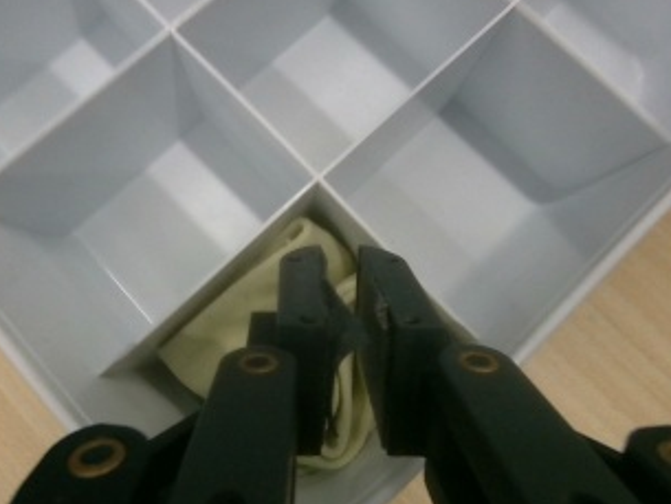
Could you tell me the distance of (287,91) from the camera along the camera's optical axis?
0.189m

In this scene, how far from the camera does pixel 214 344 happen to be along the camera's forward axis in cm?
12.6

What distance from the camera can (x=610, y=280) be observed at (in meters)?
0.191

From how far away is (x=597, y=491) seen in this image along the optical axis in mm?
49

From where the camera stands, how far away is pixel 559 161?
174 mm

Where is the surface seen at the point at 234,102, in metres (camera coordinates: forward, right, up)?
(0.133, -0.029, 0.042)

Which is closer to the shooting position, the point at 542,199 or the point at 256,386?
the point at 256,386

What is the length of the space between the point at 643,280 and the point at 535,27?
0.109m

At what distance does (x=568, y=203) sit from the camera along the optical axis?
18.0 cm

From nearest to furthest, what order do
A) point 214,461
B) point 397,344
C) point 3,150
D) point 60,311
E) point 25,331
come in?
point 214,461, point 397,344, point 25,331, point 60,311, point 3,150

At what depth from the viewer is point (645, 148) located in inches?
5.66

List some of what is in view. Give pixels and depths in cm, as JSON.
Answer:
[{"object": "pale yellow cloth", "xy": [214, 340], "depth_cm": 12.6}]

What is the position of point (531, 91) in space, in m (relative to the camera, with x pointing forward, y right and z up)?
(0.160, 0.063, 0.052)

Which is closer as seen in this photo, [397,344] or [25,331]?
[397,344]

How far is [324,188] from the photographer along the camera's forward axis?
125 millimetres

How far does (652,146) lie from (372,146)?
77mm

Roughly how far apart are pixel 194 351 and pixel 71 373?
0.033 meters

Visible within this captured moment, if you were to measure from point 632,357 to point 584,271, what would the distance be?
104 mm
